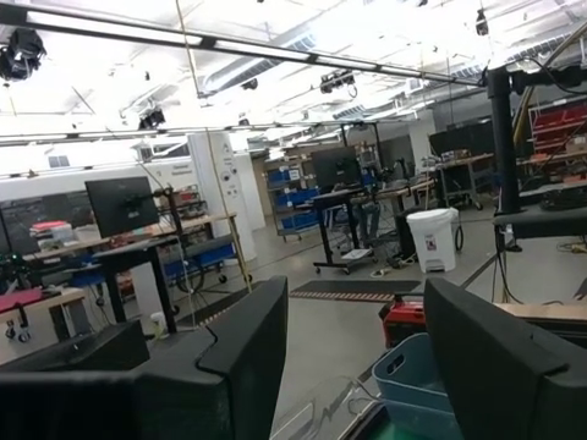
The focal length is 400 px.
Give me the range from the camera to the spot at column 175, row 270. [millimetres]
3652
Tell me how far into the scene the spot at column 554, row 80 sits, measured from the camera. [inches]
37.6
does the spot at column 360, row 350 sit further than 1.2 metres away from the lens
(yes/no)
yes
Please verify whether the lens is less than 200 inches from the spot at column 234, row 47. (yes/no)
yes
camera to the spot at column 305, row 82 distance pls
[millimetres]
5628
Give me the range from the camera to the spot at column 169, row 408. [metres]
0.041
